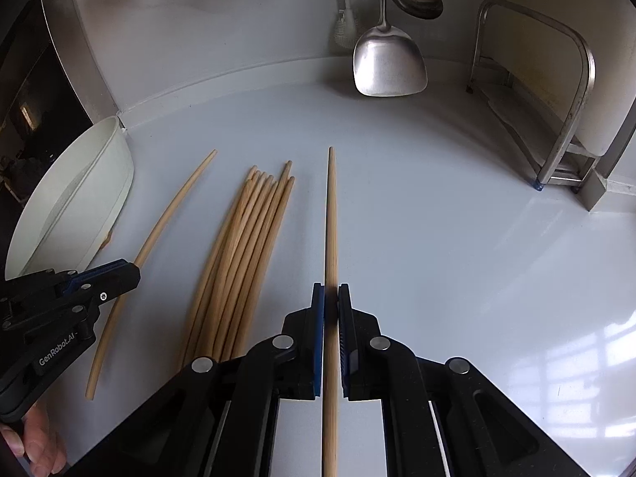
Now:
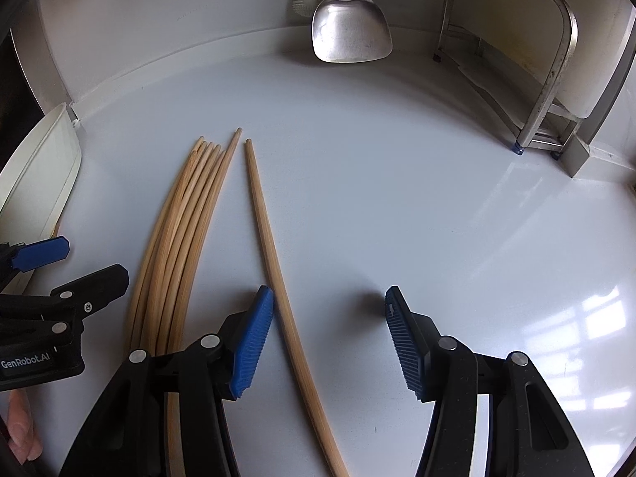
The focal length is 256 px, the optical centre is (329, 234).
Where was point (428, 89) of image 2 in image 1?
[459, 124]
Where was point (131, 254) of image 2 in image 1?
[190, 266]
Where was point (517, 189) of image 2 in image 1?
[533, 225]
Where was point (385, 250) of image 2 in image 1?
[411, 278]
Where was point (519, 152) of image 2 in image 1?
[539, 188]
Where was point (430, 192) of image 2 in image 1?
[454, 228]
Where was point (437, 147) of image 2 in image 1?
[464, 185]
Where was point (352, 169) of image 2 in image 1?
[388, 206]
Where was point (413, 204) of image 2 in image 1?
[438, 238]
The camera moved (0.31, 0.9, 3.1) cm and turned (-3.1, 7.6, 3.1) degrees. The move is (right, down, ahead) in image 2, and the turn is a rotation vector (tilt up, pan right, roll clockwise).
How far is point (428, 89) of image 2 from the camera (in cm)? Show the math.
Match in image 1: (459, 124)
Lens distortion: too large to triangulate
Depth ≈ 23.6 cm
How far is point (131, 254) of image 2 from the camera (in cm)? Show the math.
Match in image 1: (190, 266)
Lens distortion: too large to triangulate
Depth ≈ 13.7 cm
